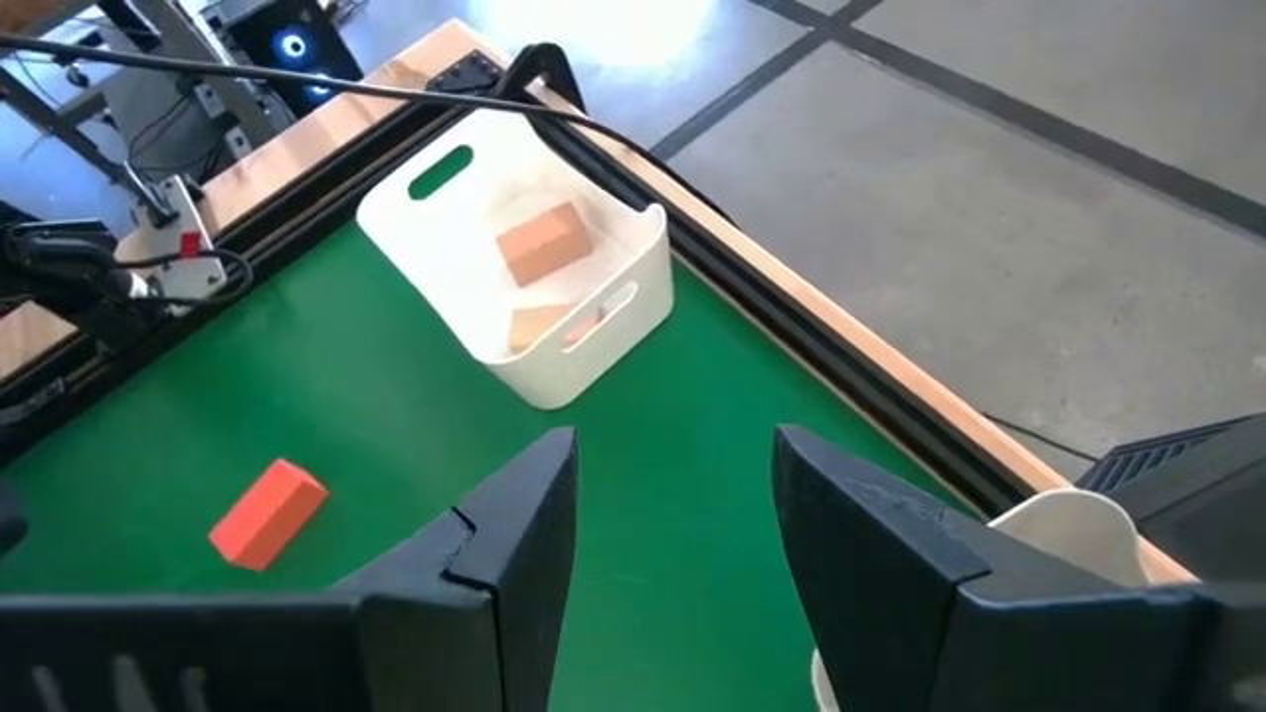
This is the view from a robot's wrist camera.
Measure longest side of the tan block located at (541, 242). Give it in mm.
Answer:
about 58 mm
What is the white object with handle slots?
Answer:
A storage bin
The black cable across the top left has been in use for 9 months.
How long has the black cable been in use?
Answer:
The black cable has been in use for 9 months.
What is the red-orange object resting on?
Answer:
It is resting on a green work surface.
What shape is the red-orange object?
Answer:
It is a rectangular block.
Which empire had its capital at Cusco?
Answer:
The Inca Empire
